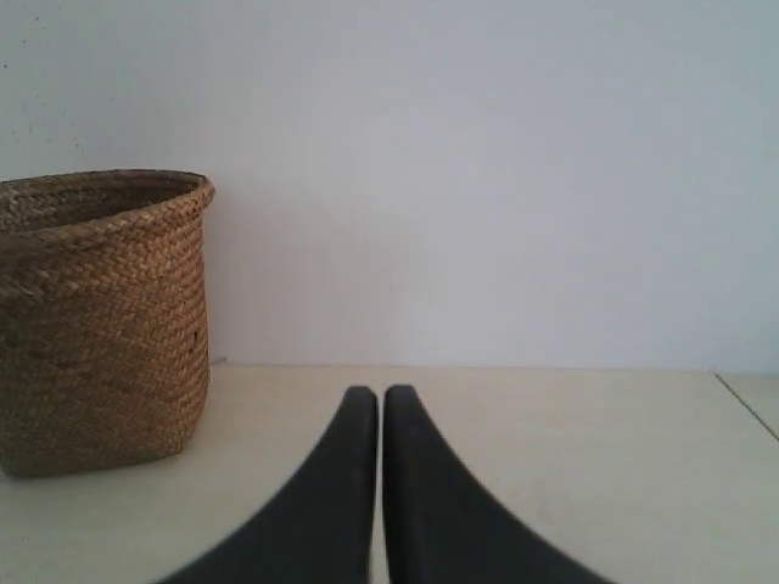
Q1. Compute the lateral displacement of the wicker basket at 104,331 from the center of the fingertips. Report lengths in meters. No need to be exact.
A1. 0.22 meters to the left

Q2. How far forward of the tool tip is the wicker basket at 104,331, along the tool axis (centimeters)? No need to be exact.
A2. Around 34 centimeters

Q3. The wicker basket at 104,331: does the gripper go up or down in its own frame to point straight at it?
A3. Down

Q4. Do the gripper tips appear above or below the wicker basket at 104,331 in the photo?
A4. Below

